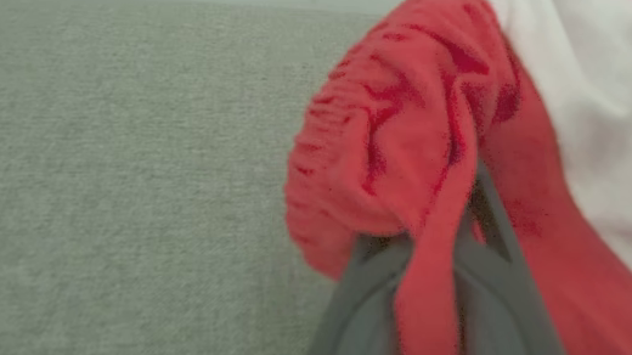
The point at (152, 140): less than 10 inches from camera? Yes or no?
yes
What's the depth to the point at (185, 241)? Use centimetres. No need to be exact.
18 centimetres
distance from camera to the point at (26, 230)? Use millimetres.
173 millimetres
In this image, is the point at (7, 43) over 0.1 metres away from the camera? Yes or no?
yes
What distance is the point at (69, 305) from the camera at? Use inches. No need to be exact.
6 inches
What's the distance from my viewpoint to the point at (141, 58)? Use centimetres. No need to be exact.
25 centimetres
